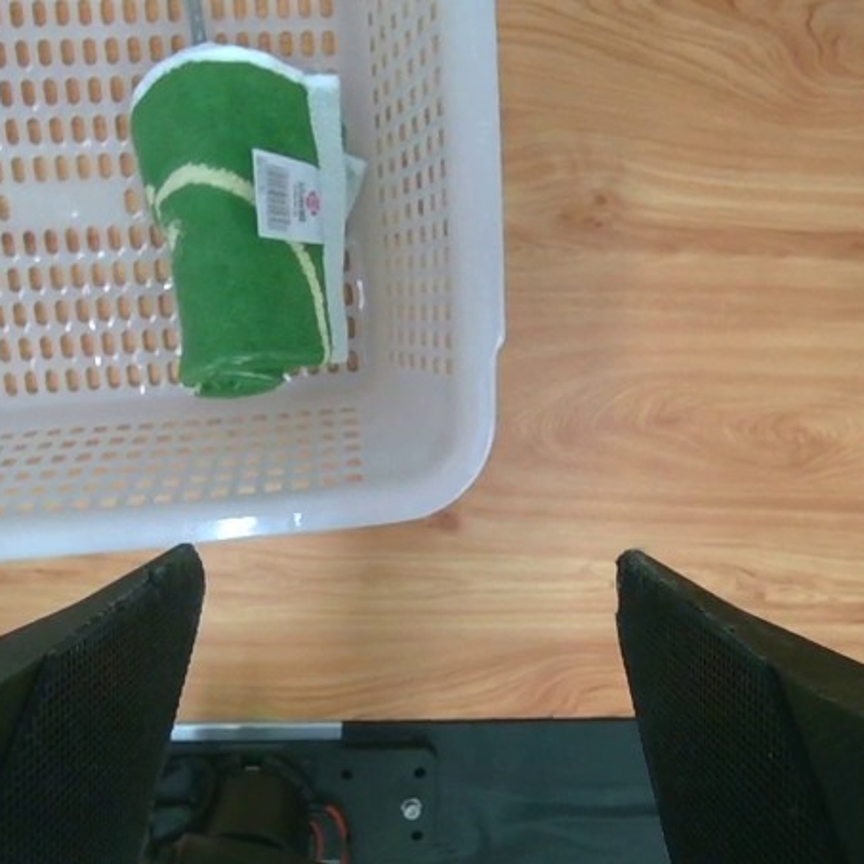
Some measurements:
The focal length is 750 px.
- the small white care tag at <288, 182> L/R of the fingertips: Left
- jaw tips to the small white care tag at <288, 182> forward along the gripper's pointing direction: 0.18 meters
